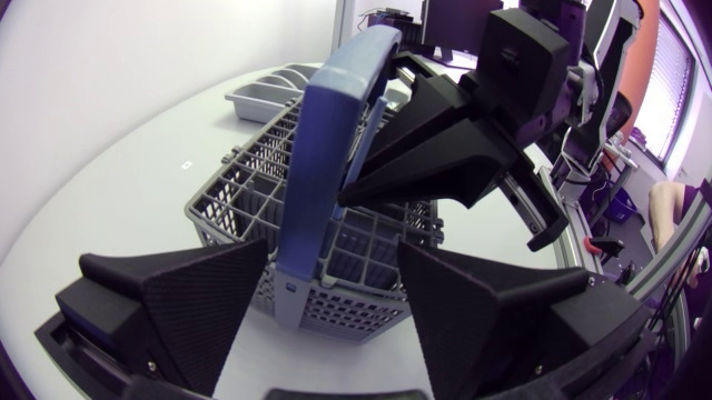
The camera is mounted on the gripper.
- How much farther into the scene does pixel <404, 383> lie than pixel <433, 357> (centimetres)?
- 10.2 cm behind.
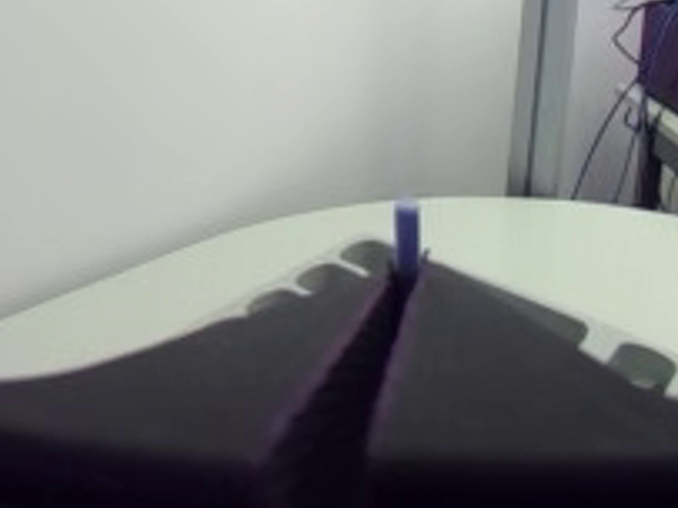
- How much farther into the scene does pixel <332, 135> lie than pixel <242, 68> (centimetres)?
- 15.7 cm behind.
